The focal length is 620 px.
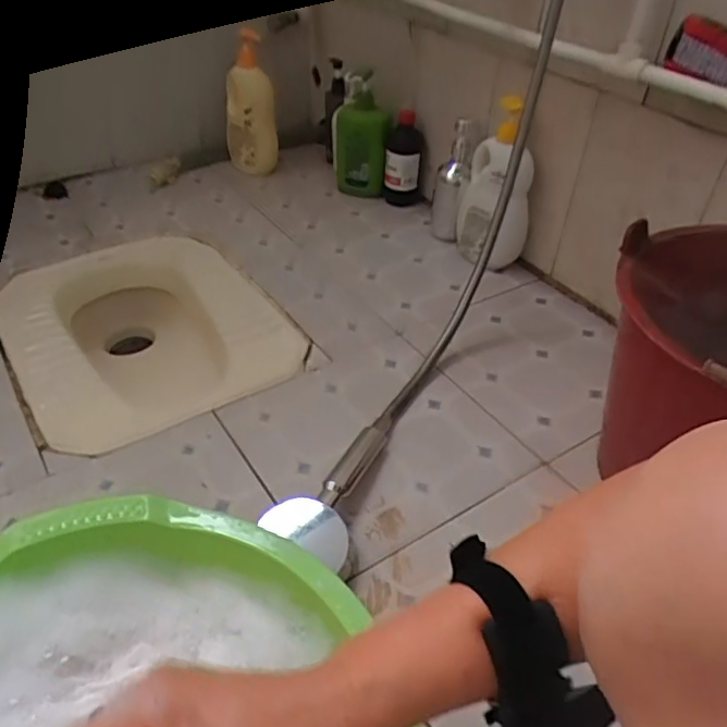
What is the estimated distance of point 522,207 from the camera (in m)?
0.991

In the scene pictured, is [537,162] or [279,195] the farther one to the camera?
[279,195]

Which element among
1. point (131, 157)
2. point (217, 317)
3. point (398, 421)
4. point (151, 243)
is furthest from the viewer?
point (131, 157)

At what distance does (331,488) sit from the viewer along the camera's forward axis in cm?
66.8

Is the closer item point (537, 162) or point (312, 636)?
point (312, 636)

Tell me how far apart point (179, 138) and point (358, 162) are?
0.463m

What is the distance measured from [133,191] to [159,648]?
100.0 centimetres

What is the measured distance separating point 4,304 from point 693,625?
1.038 m

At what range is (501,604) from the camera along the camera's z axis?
29.3 cm

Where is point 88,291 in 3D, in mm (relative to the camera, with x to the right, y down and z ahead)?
(-455, -120, 1033)

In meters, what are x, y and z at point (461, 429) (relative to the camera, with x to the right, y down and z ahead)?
(0.124, 0.083, 0.787)

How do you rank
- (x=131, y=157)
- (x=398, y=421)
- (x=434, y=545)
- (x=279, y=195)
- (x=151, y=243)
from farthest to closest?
(x=131, y=157) > (x=279, y=195) > (x=151, y=243) > (x=398, y=421) > (x=434, y=545)

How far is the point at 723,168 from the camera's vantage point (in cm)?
78.3

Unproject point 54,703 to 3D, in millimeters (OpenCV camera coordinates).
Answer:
(-204, 225, 413)

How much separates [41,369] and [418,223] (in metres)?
0.680

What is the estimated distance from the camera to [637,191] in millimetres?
863

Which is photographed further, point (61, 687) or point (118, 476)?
point (118, 476)

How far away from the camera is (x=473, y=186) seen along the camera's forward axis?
0.995m

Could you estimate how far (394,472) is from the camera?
2.405ft

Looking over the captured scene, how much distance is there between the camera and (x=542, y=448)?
30.29 inches

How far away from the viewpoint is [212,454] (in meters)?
0.750

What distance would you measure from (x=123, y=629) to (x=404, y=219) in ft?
2.951

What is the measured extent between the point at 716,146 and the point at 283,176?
853 millimetres
